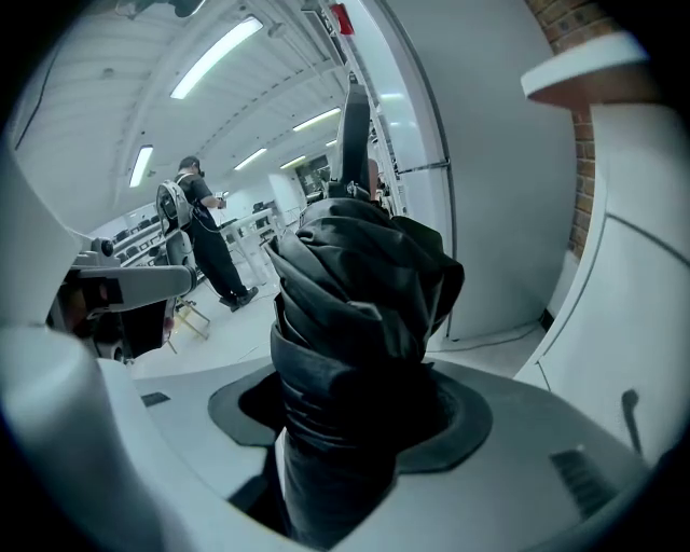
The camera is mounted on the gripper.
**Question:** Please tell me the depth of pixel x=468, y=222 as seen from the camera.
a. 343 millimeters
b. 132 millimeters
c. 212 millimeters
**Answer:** a

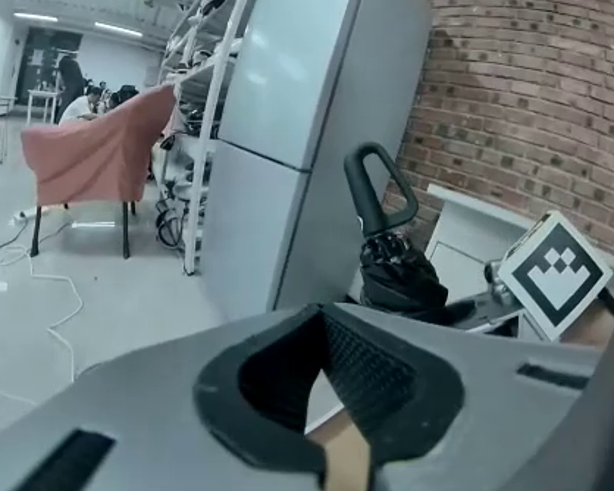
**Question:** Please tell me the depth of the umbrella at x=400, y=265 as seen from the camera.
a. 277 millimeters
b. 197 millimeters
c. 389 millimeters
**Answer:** b

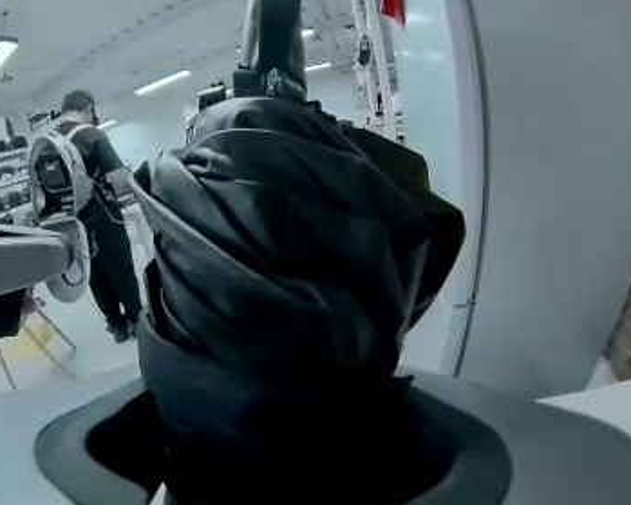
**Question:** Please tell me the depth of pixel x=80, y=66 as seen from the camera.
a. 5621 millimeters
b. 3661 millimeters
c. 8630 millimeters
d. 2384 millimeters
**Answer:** d

